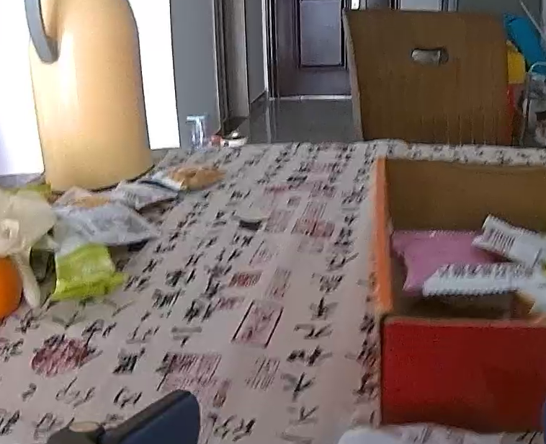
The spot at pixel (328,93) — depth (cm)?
~476.1 centimetres
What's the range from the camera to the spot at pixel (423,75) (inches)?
~45.7 inches
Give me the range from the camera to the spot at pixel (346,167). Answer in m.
~0.620 metres
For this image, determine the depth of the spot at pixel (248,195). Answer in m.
~0.554 metres
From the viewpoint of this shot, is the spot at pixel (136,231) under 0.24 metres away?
no
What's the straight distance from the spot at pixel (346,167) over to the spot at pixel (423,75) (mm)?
~655 millimetres
